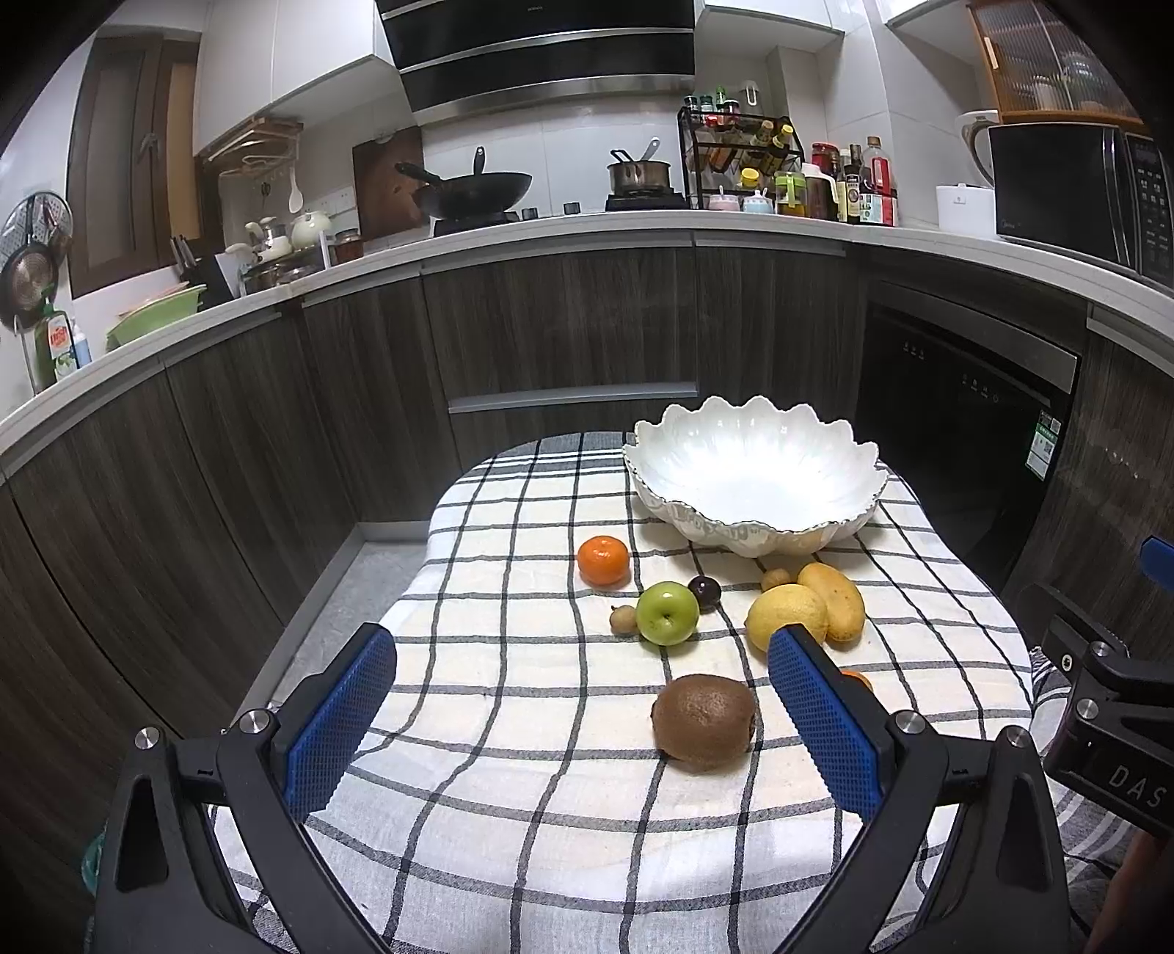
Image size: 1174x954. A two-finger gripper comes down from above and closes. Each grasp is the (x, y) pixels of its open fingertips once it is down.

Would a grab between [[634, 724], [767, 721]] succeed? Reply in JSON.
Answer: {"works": true}

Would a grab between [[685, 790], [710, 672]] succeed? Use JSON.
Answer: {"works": true}

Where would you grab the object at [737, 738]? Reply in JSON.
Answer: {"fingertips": [[635, 715], [767, 738]]}

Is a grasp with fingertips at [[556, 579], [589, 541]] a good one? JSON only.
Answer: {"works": false, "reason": "slips"}

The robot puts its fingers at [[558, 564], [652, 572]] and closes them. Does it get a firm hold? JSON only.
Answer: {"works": true}

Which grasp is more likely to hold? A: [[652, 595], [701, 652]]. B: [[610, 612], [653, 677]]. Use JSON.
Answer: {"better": "A", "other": "slips"}

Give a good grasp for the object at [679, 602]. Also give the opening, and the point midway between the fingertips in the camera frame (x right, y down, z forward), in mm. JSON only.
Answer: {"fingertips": [[622, 652], [706, 601]], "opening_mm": 84, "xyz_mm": [65, 97, 333]}

